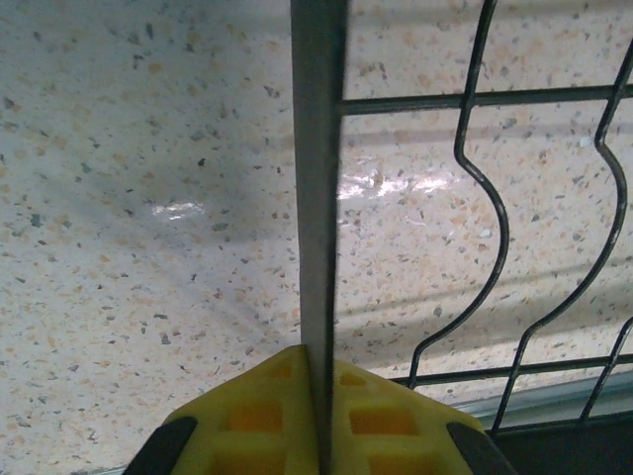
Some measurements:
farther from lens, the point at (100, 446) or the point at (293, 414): The point at (100, 446)
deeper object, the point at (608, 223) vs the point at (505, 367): The point at (505, 367)
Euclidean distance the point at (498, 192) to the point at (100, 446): 177 mm
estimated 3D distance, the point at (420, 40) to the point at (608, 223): 105 mm
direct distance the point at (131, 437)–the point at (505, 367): 165 mm
